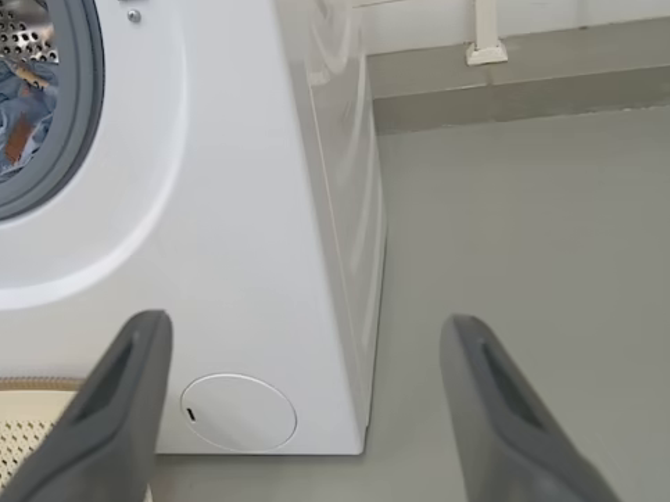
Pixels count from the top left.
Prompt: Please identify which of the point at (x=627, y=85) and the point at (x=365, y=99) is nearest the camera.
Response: point at (x=365, y=99)

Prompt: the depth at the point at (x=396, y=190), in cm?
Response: 107.0

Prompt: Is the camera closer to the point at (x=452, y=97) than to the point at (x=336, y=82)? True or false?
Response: False

